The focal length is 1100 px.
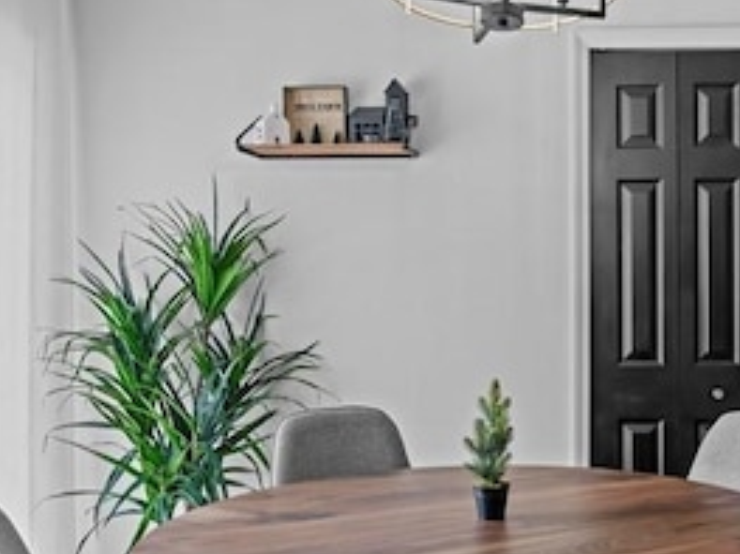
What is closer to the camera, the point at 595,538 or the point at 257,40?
the point at 595,538

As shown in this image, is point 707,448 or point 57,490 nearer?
point 707,448

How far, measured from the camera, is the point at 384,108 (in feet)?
12.5

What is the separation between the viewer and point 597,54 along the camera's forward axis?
146 inches

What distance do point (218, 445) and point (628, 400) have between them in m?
1.35

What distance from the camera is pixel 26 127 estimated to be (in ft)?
12.1

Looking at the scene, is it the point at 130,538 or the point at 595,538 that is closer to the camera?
the point at 595,538

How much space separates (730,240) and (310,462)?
166 centimetres

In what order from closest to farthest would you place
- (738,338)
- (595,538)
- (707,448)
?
(595,538), (707,448), (738,338)

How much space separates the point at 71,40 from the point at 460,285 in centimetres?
159

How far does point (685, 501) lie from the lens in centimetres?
214

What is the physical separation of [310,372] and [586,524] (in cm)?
201

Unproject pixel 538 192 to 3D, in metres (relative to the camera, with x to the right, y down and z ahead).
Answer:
(0.59, -0.29, 3.77)

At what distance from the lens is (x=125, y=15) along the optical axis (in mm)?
4049

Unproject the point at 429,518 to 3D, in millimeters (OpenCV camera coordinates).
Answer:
(112, 454, 2035)

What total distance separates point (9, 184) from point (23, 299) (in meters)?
0.36

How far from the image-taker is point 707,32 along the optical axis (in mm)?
3605

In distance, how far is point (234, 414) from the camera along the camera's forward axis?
3613 millimetres

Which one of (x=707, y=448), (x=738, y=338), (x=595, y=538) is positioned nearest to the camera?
(x=595, y=538)

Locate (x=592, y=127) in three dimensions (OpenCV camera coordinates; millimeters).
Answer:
(755, -504, 3689)

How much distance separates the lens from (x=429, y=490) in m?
2.36

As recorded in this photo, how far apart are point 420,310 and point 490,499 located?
1847 mm

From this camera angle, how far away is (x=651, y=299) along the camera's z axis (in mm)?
3620
